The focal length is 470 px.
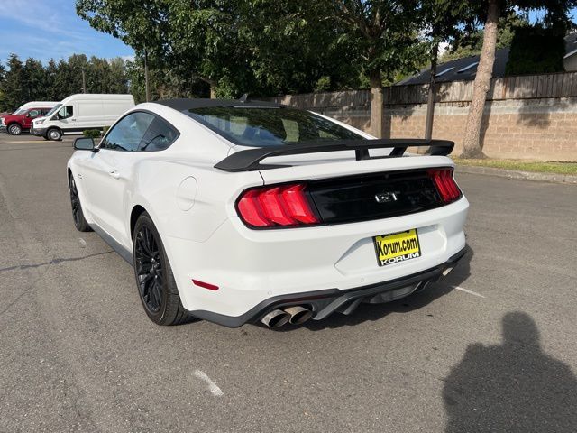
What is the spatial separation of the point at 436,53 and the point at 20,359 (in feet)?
47.3

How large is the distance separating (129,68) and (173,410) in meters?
30.9

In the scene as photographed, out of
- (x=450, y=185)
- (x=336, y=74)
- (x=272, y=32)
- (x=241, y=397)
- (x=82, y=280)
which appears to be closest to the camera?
(x=241, y=397)

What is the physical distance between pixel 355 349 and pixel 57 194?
7453mm

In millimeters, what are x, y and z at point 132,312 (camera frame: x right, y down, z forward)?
(-1128, 697, 3381)

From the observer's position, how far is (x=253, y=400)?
235 centimetres

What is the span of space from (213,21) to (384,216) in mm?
18312

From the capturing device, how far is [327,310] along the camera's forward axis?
252cm

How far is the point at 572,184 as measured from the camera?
9.39 meters

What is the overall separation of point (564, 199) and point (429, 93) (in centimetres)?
892

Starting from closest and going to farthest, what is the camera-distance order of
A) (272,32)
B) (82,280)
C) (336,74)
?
(82,280) < (272,32) < (336,74)

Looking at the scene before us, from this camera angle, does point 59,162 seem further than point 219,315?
Yes

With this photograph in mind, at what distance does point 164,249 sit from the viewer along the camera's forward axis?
2.81m

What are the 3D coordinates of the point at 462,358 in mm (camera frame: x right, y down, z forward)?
(1015, 830, 2725)

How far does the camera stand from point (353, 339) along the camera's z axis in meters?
2.93

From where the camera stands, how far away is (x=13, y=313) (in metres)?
3.38

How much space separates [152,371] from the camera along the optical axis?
2.62 m

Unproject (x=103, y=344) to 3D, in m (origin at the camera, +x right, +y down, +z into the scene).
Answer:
(-1.16, 0.80, 2.93)

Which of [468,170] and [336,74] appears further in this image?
[336,74]

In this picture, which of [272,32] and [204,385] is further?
[272,32]

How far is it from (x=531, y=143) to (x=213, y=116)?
1306 cm

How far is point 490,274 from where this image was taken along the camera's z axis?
13.4ft

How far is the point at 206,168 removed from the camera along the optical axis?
103 inches
